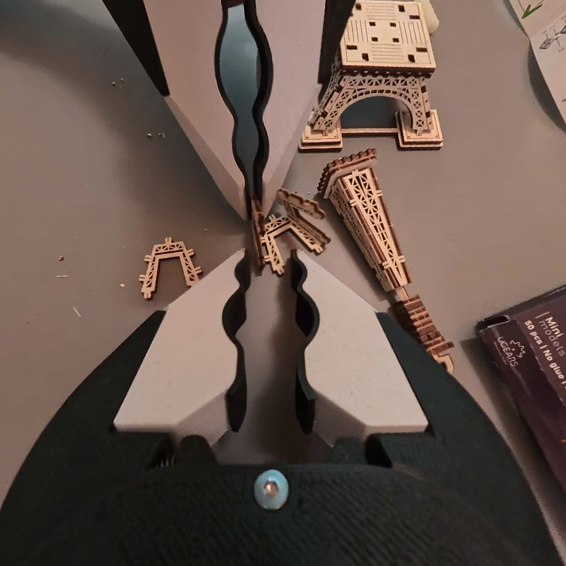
Depth reading at the spot at (83,203)? Report lengths in m.

approximately 0.162 m

Depth reading at the spot at (177,158)? Report lengths in m.

approximately 0.172 m

Depth reading at the spot at (169,184)? Report lengths in m.

approximately 0.167 m

